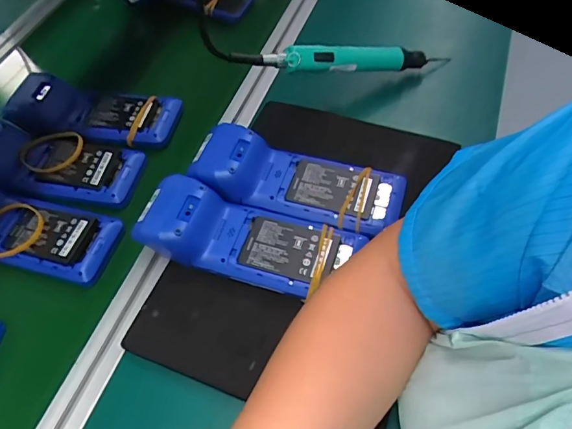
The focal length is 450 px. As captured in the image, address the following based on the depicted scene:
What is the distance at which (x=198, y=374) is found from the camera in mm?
405

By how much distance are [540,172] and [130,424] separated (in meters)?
0.38

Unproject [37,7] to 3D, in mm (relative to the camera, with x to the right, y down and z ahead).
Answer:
(-431, -360, 782)

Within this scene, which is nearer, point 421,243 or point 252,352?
point 421,243

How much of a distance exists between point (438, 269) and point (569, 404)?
103 mm

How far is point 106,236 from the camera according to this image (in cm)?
48.7

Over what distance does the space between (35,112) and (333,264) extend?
0.43 metres

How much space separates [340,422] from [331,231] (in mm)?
201

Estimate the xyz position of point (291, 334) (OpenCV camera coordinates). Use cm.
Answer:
(0.4, 8.4, 31.7)

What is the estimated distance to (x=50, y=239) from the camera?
19.06 inches

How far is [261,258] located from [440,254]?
0.19 m

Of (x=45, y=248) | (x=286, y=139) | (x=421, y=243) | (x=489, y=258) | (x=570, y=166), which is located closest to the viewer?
(x=570, y=166)

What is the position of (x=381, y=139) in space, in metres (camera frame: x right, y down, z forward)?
(0.120, -0.094, 0.566)

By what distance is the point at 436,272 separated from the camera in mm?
293

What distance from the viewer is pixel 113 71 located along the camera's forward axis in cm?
89.0

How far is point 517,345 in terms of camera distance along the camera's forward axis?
9.23 inches

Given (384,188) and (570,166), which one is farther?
(384,188)

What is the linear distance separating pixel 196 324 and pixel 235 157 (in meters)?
0.17

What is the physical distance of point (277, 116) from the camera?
615 millimetres

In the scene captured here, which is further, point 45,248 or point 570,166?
point 45,248

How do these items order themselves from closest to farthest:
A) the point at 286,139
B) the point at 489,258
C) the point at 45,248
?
the point at 489,258
the point at 45,248
the point at 286,139

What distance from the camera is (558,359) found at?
0.702 ft

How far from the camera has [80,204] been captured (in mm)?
519
